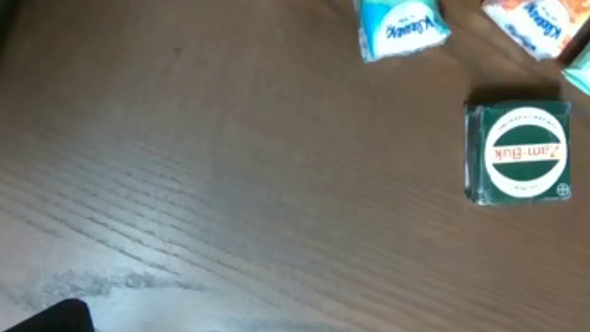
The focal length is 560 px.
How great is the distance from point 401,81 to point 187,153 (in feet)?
0.45

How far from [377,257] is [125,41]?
0.658ft

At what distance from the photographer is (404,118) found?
34.6 cm

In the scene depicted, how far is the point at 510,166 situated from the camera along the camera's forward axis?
329mm

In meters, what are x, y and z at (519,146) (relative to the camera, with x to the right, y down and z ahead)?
(0.138, -0.012, 0.327)

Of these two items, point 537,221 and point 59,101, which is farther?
point 537,221

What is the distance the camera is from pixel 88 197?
339 mm

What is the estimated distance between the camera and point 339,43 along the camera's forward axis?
33.9cm

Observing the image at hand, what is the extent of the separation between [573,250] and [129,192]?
0.957 feet

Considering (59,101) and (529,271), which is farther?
(529,271)

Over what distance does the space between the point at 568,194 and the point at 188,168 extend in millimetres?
235

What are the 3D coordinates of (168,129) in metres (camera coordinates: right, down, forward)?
(-0.073, -0.022, 0.338)

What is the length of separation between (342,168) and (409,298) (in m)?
0.10

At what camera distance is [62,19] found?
1.073 ft

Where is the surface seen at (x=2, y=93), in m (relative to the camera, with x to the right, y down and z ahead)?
(-0.163, -0.041, 0.330)

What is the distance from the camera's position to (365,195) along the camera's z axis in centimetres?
35.1

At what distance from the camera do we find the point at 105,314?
348mm

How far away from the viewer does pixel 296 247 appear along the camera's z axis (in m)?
0.35

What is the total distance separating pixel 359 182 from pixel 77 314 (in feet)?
0.86

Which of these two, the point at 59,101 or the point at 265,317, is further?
the point at 265,317

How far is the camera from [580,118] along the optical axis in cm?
35.4
